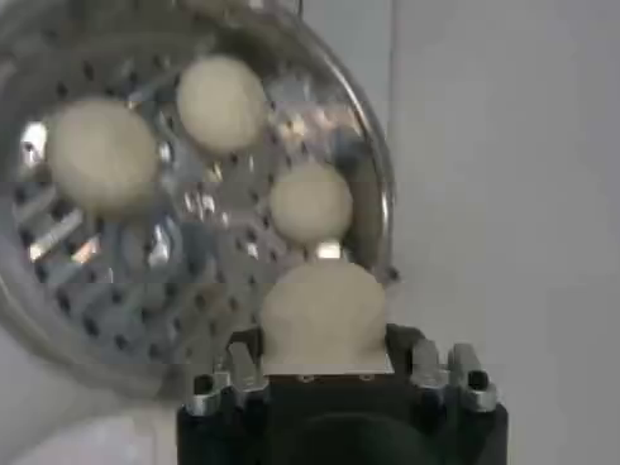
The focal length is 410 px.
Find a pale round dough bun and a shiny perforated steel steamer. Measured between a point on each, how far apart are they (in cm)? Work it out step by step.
Pale round dough bun: at (220, 92), depth ≈ 30.8 cm
Shiny perforated steel steamer: at (124, 296), depth ≈ 29.6 cm
Gap across the image ≈ 16.5 cm
Depth gap = 30.8 - 29.6 = 1.2 cm
Straight-line distance = sqrt(gap across the image^2 + depth gap^2) = sqrt(16.5^2 + 1.2^2) = 16.5 cm
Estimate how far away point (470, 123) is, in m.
0.60
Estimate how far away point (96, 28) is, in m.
0.30
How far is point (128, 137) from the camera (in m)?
0.28
